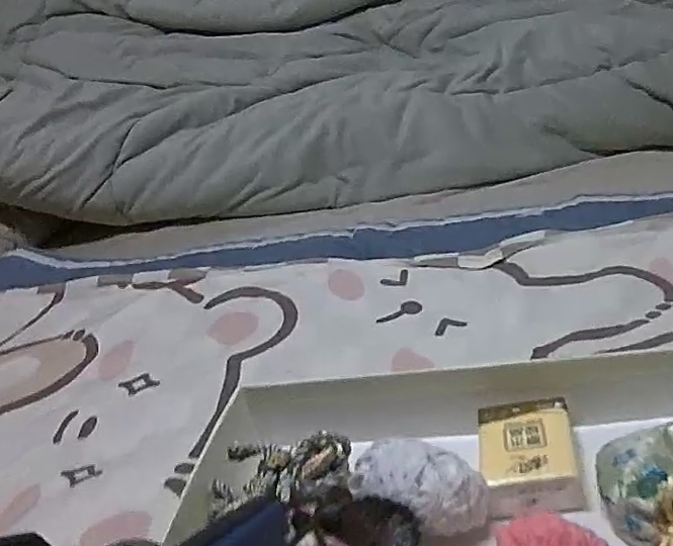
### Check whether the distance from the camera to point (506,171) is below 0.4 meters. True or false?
False

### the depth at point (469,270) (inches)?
I'd estimate 24.6 inches.

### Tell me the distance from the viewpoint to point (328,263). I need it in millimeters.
Approximately 665 millimeters.

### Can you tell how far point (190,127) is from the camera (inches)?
Maybe 35.1 inches.

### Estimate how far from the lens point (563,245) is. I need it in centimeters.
It's about 61.6 centimeters away.

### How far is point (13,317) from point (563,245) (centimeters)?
My estimate is 53.4 centimeters.

